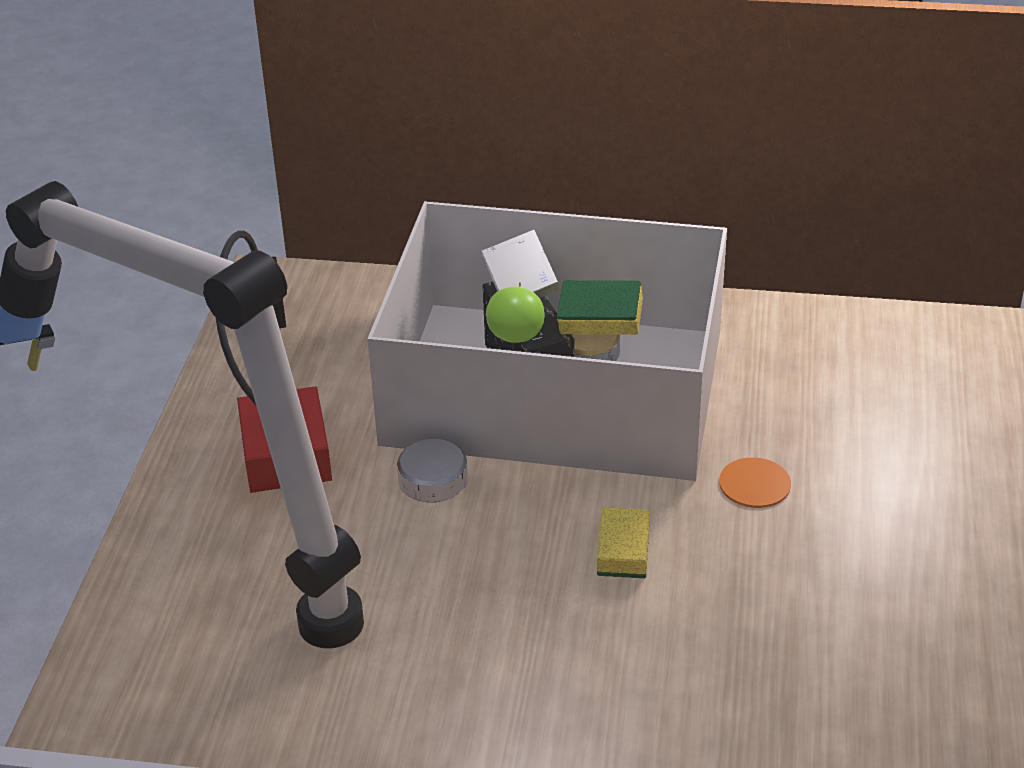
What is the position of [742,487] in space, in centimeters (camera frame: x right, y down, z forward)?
(27.9, 12.5, 210.9)

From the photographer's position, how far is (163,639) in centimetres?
194.4

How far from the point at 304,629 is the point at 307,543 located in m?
0.123

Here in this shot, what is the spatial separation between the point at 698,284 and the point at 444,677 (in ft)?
2.260

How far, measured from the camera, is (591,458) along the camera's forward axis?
84.04 inches

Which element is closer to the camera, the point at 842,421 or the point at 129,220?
the point at 842,421

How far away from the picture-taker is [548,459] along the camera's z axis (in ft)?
7.051

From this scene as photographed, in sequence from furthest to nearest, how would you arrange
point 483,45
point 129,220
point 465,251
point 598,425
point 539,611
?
point 129,220 → point 483,45 → point 465,251 → point 598,425 → point 539,611

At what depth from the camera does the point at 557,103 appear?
101.58 inches

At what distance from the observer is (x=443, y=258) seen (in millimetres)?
2357

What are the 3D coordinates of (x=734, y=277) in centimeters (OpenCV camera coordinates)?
(34.8, -16.7, 273.0)

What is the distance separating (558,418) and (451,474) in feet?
0.477

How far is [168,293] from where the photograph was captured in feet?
12.814

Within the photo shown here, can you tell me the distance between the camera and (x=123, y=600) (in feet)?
6.534

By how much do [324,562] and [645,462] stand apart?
0.459 m

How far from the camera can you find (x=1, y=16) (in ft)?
16.277

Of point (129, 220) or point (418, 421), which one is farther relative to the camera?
point (129, 220)

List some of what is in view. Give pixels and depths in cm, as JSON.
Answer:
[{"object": "sponge", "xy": [623, 543], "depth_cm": 200.4}, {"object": "coaster", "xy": [755, 482], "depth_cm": 211.5}]
